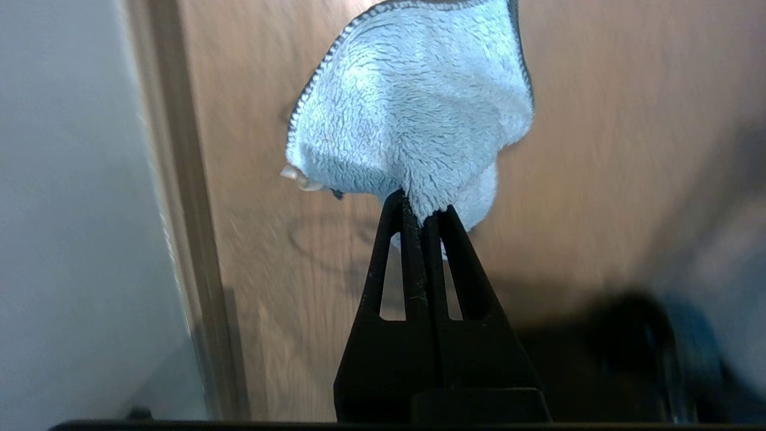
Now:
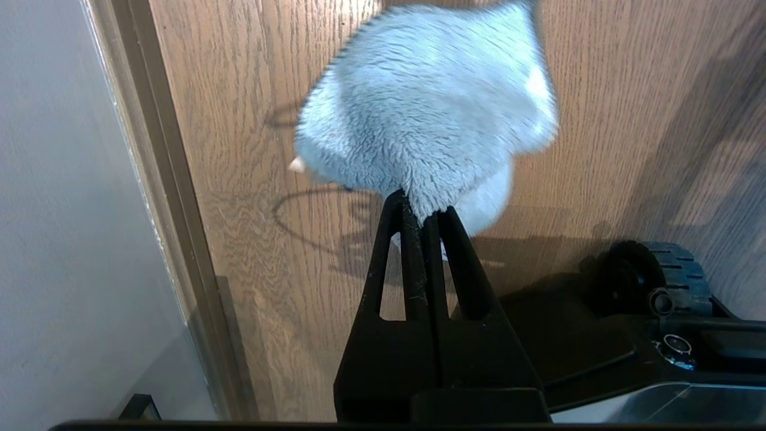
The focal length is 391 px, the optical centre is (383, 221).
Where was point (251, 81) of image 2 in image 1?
[275, 103]
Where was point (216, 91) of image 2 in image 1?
[240, 110]
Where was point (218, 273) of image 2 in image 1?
[225, 284]
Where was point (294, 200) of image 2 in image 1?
[307, 221]
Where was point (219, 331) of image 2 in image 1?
[220, 339]
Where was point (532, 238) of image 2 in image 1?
[541, 279]
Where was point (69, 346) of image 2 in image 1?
[74, 357]
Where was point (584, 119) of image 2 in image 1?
[606, 168]
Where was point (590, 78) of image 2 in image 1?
[615, 129]
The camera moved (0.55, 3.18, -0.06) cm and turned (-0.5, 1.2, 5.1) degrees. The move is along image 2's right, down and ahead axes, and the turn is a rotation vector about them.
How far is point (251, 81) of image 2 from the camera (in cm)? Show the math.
In image 1: (275, 103)
Lens distortion: small
With the camera's turn undone = (275, 103) rotated by (0.5, -1.2, -5.1) degrees = (256, 109)
Parallax in y = 109 − 81 = 28 px
Pixels from centre = 109 − 221 = -112 px
Depth = (focal length × move down − pixels from centre × move ahead) ÷ parallax = (391 × 3.18 − (-112) × (-0.06)) ÷ 28 = (1243.38 − 6.72) ÷ 28 = 1236.66 ÷ 28 = 44.2 cm
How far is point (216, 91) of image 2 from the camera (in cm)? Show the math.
In image 1: (240, 110)
Lens distortion: small
With the camera's turn undone = (240, 110) rotated by (0.5, -1.2, -5.1) degrees = (221, 119)
Parallax in y = 119 − 91 = 28 px
Pixels from centre = 119 − 221 = -102 px
Depth = (focal length × move down − pixels from centre × move ahead) ÷ parallax = (391 × 3.18 − (-102) × (-0.06)) ÷ 28 = (1243.38 − 6.12) ÷ 28 = 1237.26 ÷ 28 = 44.2 cm
